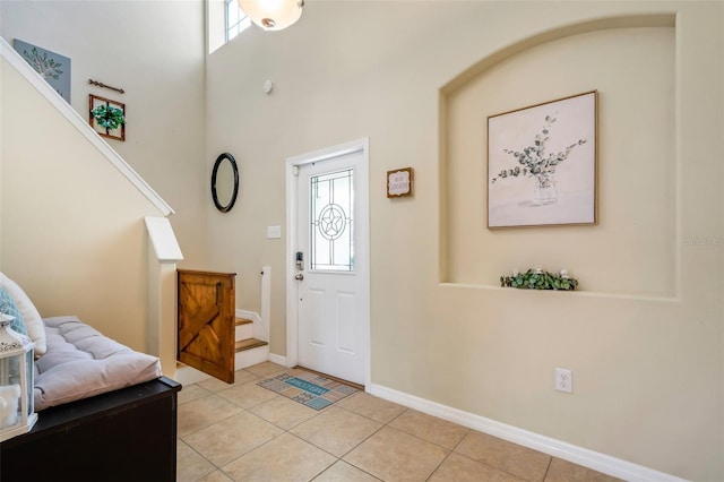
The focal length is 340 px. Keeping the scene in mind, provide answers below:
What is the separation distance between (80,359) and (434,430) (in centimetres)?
197

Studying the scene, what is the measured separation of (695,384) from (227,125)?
15.1ft

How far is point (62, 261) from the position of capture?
2393 mm

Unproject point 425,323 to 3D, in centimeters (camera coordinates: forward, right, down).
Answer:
(247, 46, 59)

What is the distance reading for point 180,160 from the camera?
428 cm

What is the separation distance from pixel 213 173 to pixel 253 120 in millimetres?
992

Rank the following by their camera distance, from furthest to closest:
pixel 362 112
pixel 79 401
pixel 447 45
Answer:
pixel 362 112 → pixel 447 45 → pixel 79 401

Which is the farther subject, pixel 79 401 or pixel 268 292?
pixel 268 292

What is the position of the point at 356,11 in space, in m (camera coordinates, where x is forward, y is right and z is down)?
(2.88, -0.04, -1.93)

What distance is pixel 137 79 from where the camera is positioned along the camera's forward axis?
395 cm

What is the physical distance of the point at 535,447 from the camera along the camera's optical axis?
2000mm

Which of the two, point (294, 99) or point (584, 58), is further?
point (294, 99)

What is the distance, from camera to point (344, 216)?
3.10 m

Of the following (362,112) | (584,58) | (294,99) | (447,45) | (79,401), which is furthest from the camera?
(294,99)

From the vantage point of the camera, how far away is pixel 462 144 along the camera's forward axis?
2.46 meters

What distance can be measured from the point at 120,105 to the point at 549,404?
486 cm

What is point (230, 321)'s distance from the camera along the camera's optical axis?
2266 mm

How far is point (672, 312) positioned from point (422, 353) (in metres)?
1.43

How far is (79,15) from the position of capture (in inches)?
141

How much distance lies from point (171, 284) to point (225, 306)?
672 millimetres

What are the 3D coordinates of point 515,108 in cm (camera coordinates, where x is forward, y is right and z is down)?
(223, 100, -86)

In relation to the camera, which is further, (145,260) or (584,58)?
(145,260)

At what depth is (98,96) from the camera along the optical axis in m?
3.68
